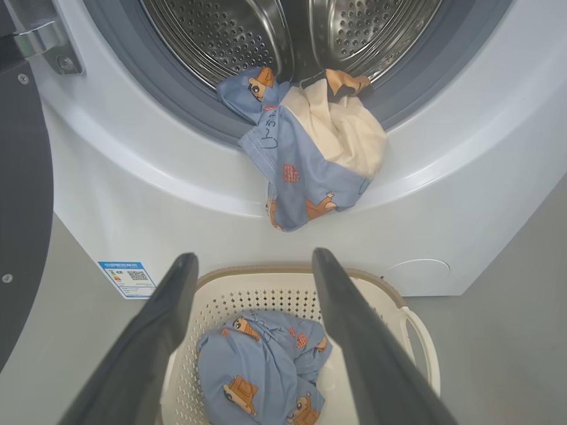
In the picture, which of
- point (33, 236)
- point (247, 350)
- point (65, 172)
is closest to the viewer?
point (33, 236)

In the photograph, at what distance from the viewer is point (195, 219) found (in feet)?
1.125

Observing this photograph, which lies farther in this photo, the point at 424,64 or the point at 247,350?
the point at 247,350

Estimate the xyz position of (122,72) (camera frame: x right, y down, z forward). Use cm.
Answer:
(-13.8, -12.1, 23.3)

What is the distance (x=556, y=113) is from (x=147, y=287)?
21.39 inches

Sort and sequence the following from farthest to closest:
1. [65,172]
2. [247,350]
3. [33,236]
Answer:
[247,350] → [65,172] → [33,236]

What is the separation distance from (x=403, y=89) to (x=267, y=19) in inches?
14.33

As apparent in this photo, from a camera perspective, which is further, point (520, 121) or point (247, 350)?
point (247, 350)

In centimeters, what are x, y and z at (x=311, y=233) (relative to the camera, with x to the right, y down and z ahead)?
(3.4, 2.6, 36.7)

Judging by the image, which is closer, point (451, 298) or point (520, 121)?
point (520, 121)

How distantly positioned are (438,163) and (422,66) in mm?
100

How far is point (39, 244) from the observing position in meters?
0.217

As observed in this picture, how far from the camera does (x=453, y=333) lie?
47.4cm

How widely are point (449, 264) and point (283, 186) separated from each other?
0.299m

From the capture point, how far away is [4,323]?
19.2cm

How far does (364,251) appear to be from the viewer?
39.6 centimetres

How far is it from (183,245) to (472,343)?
0.460 meters

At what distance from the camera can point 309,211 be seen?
0.919 feet

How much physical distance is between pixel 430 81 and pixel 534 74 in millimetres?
87

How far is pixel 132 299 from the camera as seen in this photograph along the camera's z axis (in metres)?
0.513

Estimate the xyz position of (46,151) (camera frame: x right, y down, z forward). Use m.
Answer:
(-0.188, -0.048, 0.211)

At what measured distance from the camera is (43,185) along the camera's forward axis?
21.4 cm

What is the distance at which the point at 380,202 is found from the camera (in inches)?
13.10
